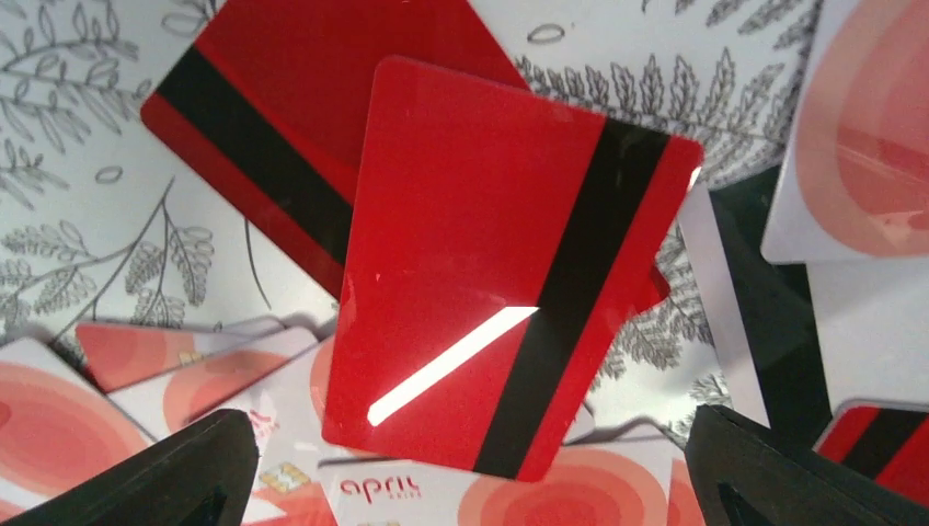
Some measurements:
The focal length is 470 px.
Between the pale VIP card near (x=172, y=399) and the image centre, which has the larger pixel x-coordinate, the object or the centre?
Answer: The centre
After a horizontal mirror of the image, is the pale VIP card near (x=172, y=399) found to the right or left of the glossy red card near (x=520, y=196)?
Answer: Right
